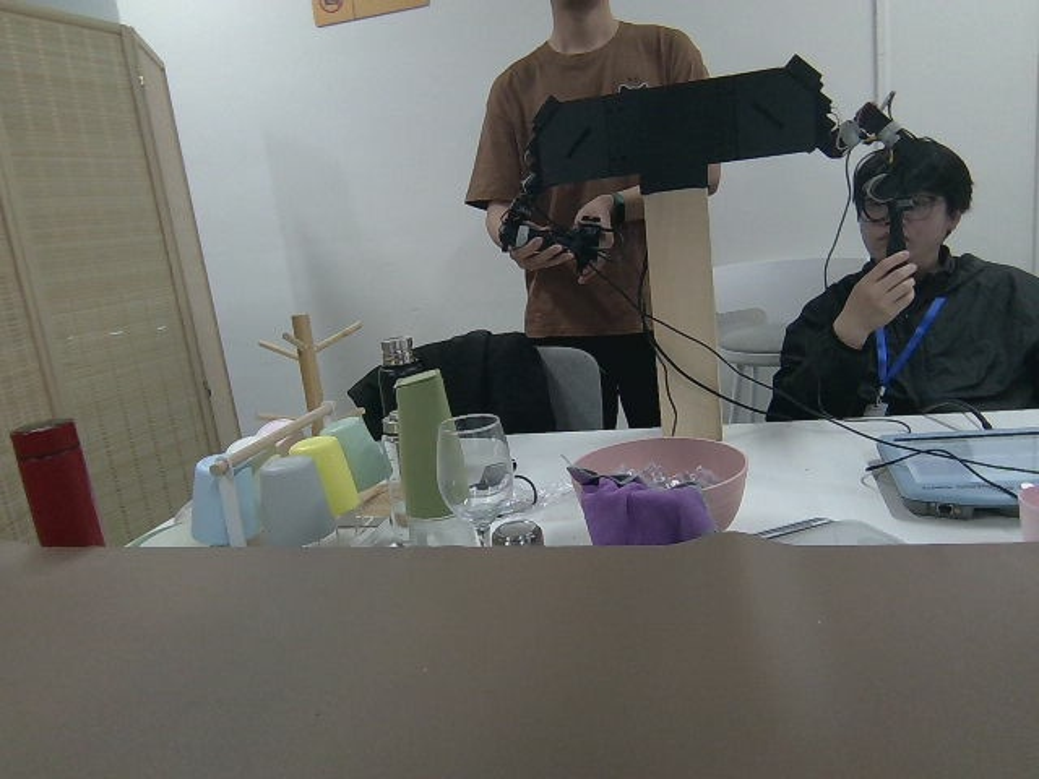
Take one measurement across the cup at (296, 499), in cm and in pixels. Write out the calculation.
Physical size: about 6.5 cm
Edge pixels: (261, 508), (324, 493)
Size in pixels = sqrt((324 - 261)^2 + (508 - 493)^2) = 65 px
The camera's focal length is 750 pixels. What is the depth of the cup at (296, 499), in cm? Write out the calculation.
Distance from the camera = focal length * physical size / size in pixels = 750 * 6.5 / 65 = 75.0 cm
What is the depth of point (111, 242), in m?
1.764
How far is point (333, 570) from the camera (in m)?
0.665
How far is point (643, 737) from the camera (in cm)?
41.0
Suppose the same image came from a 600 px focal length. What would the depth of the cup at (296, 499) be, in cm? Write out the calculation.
Distance from the camera = focal length * physical size / size in pixels = 600 * 6.5 / 65 = 60.0 cm
